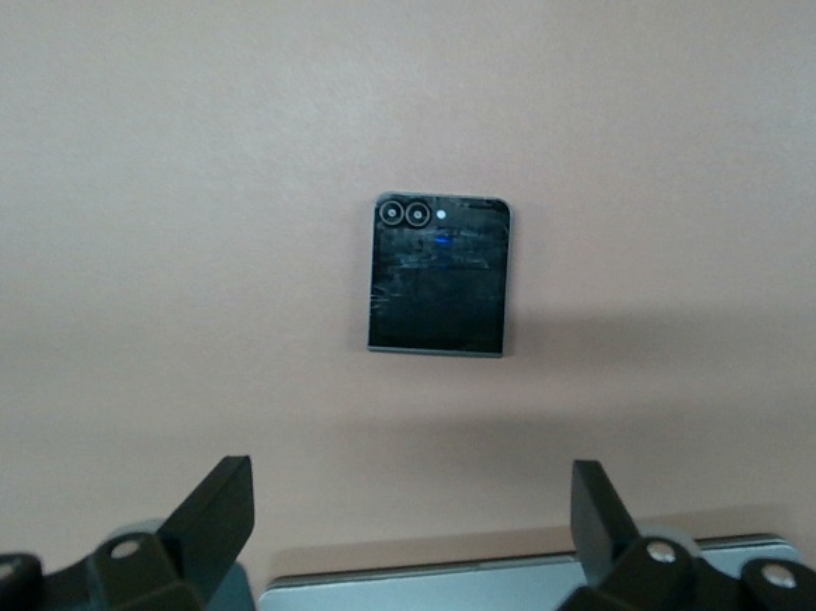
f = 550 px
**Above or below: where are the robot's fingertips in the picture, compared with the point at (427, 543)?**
Above.

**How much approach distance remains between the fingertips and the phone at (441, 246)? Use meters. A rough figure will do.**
About 0.13 m.

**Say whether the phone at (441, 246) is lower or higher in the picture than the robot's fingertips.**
Higher.

